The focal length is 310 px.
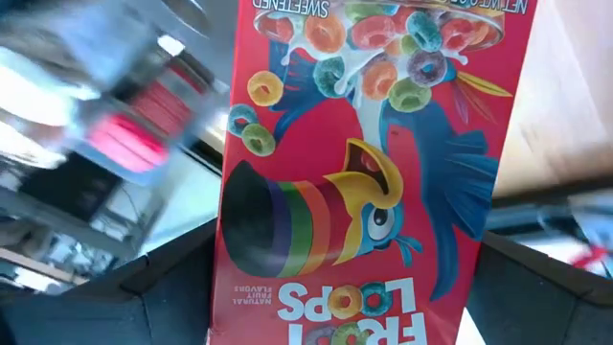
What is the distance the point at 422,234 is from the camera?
3.18 inches

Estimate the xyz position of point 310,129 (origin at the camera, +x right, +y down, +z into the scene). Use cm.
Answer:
(0.0, -1.1, 7.6)

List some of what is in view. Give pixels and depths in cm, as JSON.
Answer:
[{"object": "red cereal box", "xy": [369, 181], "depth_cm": 7.8}]

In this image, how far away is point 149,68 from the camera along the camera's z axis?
0.232 meters

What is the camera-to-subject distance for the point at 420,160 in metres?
0.078

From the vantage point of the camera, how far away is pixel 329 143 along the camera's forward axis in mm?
76

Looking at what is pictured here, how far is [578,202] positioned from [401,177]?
26.1 cm

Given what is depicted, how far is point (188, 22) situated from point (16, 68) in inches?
3.50

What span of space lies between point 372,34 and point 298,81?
2.0cm

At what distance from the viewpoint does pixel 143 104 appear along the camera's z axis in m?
0.220

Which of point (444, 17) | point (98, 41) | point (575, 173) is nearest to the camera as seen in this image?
point (444, 17)

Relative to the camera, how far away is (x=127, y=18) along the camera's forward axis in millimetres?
203

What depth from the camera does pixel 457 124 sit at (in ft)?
0.251

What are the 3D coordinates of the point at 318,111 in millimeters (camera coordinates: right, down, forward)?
(2, -15, 75)

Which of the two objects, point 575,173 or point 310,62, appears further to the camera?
point 575,173

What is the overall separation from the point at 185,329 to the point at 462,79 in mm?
91

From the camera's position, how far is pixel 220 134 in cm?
33.3

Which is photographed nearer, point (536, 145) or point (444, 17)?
point (444, 17)
